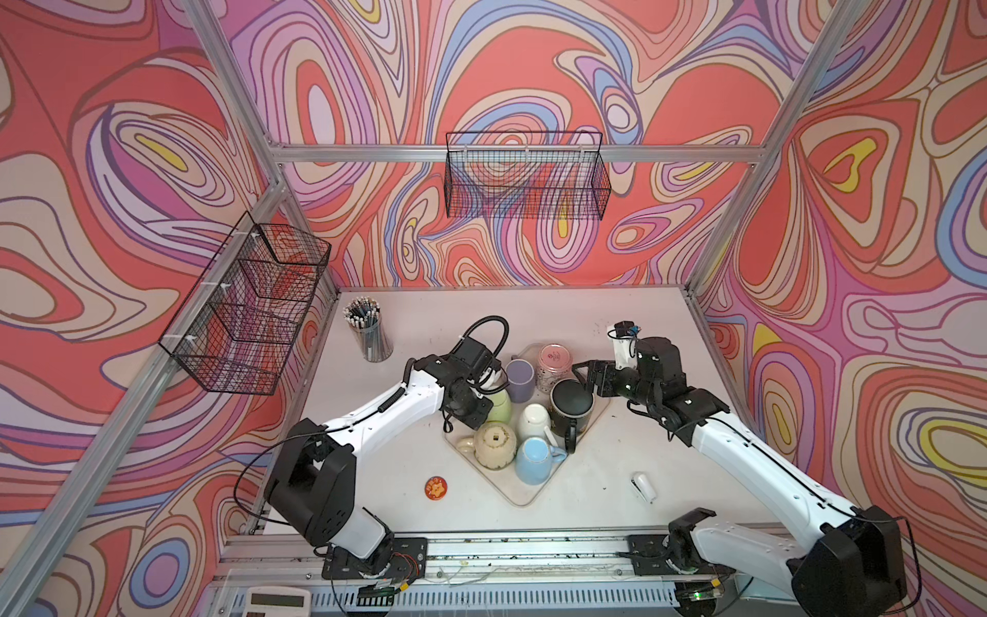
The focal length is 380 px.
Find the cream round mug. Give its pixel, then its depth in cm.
(496, 445), 81.1 cm
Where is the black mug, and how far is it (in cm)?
(570, 411), 82.6 cm
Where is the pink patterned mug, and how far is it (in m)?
(553, 360), 0.919 m
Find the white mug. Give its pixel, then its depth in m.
(534, 420), 0.822 m
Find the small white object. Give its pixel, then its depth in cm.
(639, 480), 81.8 cm
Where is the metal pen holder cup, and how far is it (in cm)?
(375, 344), 100.8 cm
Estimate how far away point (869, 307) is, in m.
0.67
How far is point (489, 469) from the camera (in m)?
0.84
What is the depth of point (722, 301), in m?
1.12
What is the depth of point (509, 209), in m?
1.07
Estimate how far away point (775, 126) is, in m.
0.87
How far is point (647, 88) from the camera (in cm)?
83.2
